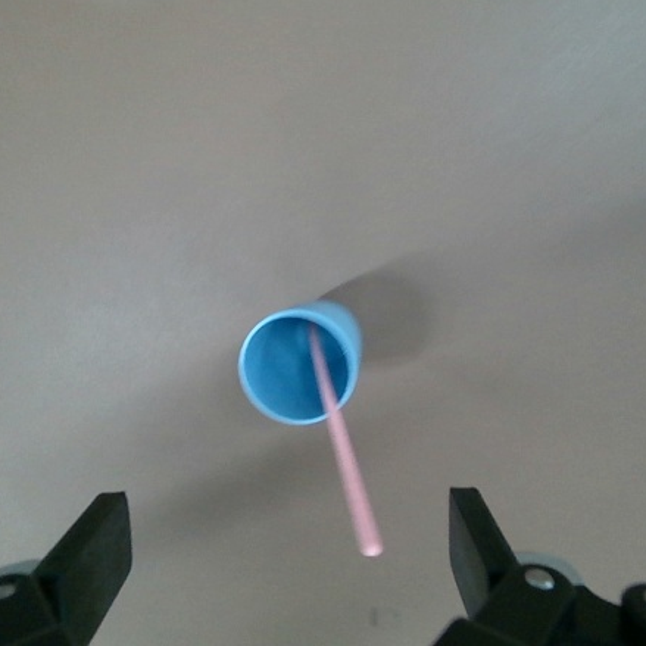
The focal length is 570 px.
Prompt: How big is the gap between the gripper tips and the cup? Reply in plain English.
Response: That's about 0.283 m.

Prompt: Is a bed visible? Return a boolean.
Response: False

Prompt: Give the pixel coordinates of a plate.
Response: I don't see any plate in this image.

